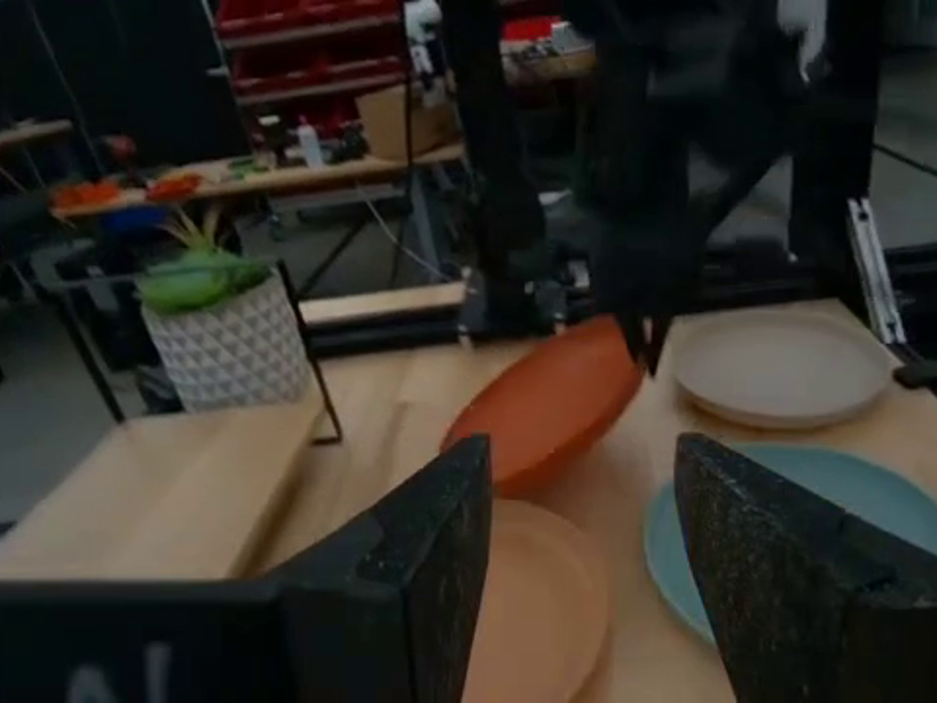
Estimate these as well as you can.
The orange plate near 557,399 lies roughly 0.399 metres from the fingertips.
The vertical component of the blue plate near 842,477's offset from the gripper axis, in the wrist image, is 0.178 metres down.
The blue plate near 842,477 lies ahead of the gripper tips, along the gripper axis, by 0.298 metres.
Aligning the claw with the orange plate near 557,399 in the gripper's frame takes 0.004 metres right and 0.149 metres down.
